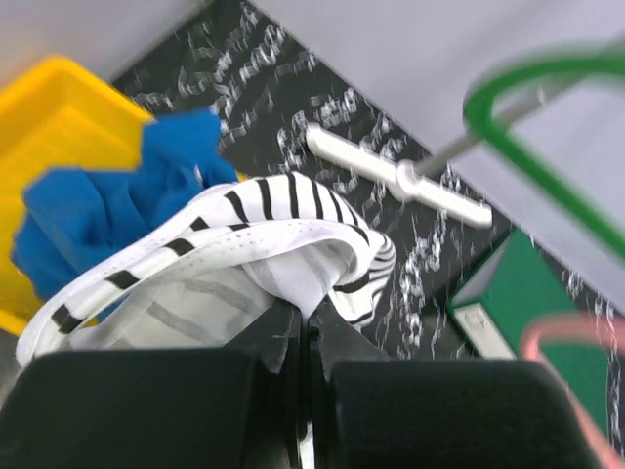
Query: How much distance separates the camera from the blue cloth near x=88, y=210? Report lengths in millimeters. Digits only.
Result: 346
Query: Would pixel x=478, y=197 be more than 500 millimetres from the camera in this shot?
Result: yes
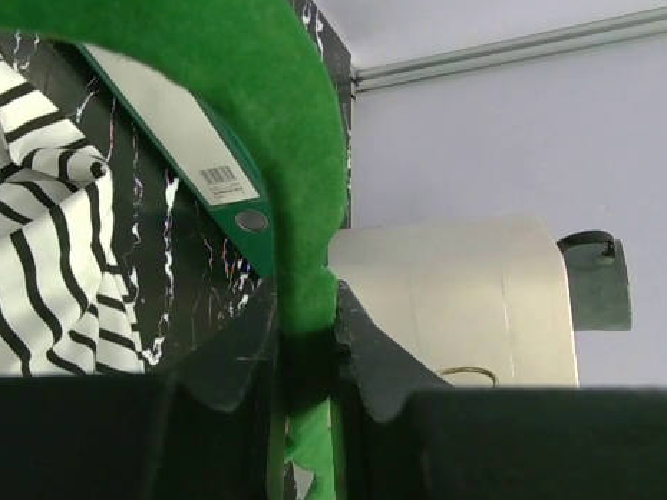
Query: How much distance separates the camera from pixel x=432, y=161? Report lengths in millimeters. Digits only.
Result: 875
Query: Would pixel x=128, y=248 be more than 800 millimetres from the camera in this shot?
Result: no
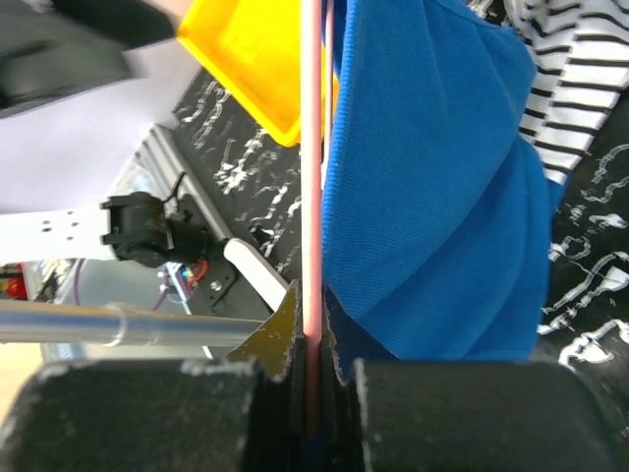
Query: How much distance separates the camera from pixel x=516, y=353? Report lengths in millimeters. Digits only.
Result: 309
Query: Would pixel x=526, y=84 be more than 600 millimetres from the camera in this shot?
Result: no
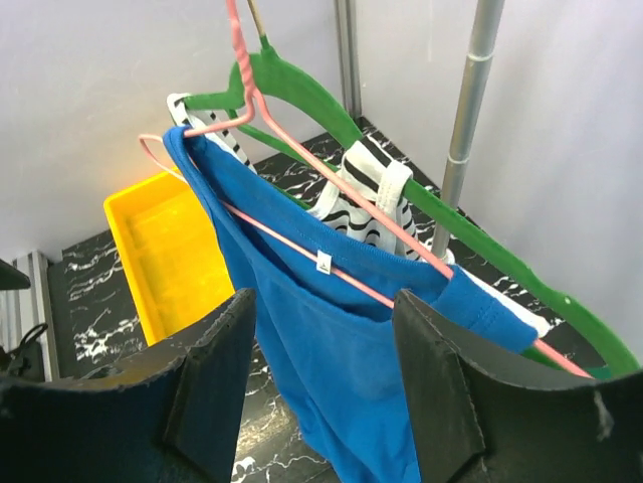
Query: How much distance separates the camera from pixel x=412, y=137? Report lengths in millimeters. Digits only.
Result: 759
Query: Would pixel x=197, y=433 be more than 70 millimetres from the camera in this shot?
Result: yes
